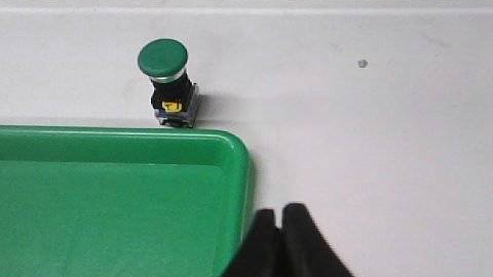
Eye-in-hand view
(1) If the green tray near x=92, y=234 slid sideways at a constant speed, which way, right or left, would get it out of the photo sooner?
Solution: left
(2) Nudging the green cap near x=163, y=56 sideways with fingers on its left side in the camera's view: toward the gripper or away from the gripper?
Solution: toward the gripper
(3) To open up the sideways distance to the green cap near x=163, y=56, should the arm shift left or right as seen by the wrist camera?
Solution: right
